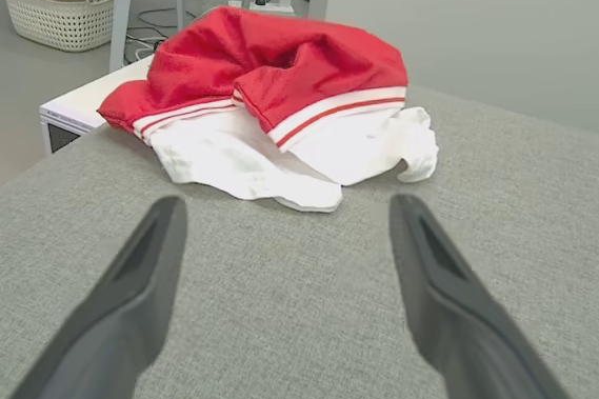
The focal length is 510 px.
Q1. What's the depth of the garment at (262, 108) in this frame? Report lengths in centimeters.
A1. 32.9 cm, roughly.

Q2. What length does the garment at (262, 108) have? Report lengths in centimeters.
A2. 23.5 cm end to end.

